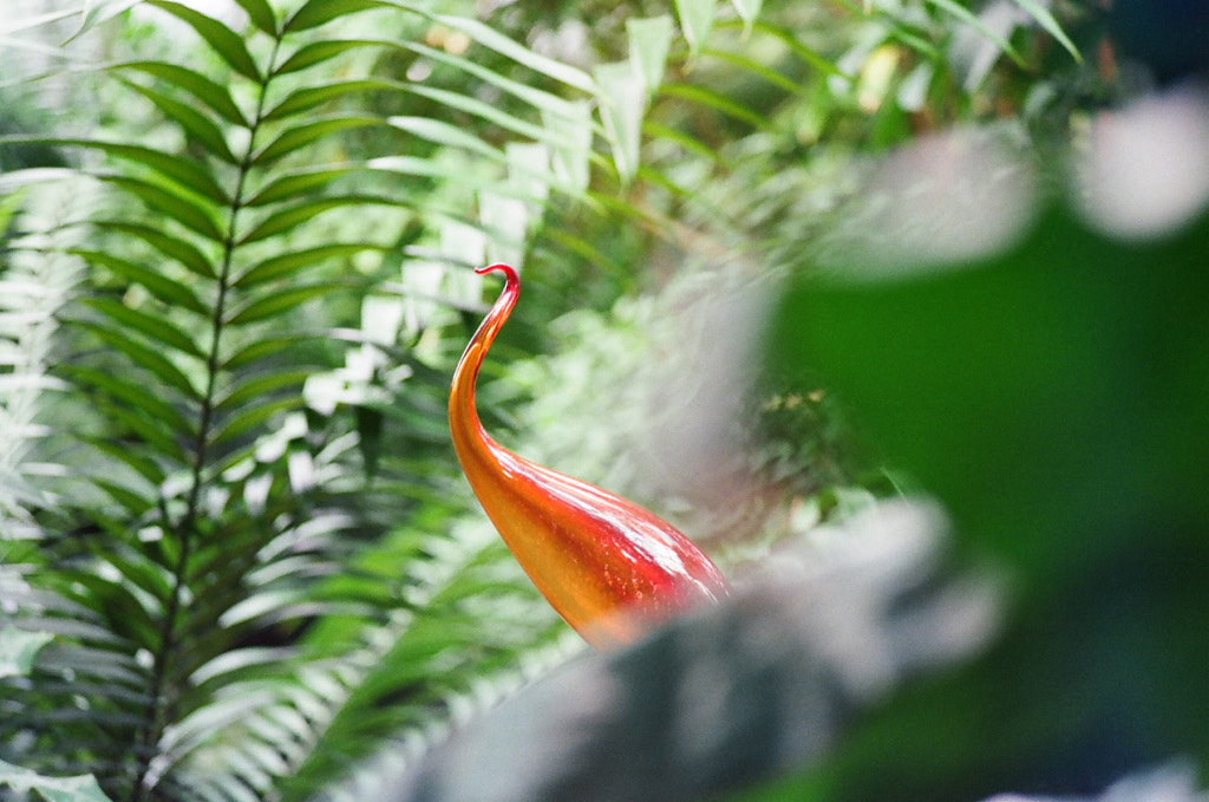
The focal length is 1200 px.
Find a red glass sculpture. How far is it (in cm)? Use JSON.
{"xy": [573, 522], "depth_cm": 134.9}
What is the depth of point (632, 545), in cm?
135.8
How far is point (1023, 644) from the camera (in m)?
0.709
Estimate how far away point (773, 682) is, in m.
0.729
